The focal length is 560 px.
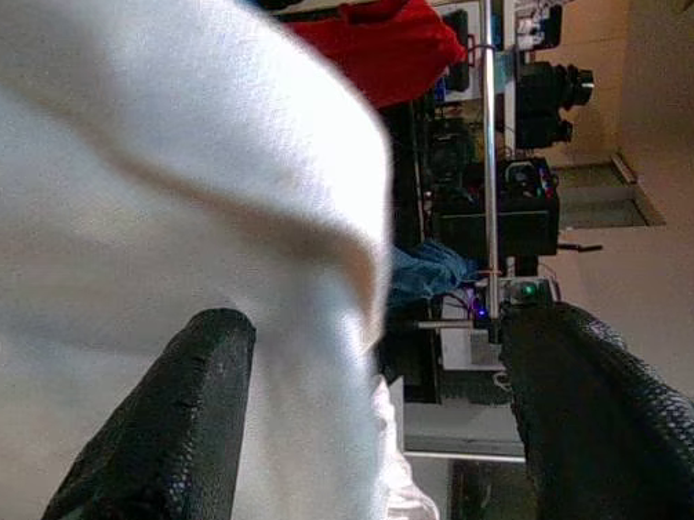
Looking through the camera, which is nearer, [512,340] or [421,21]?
[512,340]

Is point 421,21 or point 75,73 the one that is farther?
point 421,21

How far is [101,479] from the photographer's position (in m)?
0.06

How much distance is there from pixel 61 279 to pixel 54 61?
3.9 cm

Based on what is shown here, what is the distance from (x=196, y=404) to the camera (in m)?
0.07

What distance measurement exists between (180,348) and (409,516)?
2.688ft

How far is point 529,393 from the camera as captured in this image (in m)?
0.09

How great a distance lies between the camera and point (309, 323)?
0.10 meters

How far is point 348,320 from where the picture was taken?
0.338ft

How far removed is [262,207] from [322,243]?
0.01 meters

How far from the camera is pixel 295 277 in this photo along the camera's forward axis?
0.332ft

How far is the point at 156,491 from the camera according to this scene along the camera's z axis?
58mm

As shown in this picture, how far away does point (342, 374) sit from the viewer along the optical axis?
0.10m

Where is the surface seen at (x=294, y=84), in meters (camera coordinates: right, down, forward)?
(-0.008, -0.028, 0.089)

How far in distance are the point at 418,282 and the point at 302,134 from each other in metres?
0.88

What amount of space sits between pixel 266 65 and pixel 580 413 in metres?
0.07

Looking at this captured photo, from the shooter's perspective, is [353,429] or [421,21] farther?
[421,21]

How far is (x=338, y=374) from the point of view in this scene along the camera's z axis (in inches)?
4.03

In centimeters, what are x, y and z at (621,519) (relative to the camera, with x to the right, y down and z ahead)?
(3.2, 3.0, 6.5)

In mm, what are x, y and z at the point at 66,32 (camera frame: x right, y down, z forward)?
(-39, -32, 77)
